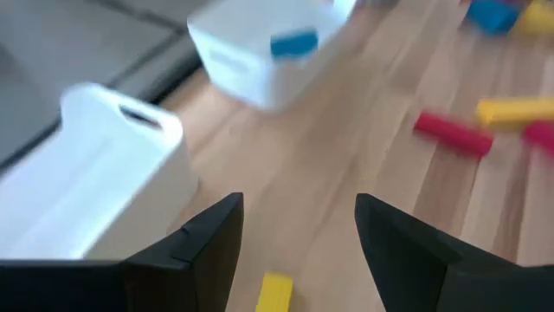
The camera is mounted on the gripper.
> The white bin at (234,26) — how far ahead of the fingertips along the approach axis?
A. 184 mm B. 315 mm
B. 315 mm
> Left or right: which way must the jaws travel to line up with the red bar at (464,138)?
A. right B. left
A. right
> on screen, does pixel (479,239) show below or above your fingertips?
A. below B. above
A. below
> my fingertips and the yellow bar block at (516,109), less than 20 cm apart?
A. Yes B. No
B. No
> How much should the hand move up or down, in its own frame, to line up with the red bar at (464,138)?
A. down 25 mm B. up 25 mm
A. down 25 mm
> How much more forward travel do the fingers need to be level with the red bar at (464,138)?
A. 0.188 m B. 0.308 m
A. 0.188 m
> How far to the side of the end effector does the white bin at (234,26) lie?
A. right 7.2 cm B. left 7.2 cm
B. left 7.2 cm
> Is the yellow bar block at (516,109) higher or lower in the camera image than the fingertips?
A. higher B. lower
A. higher
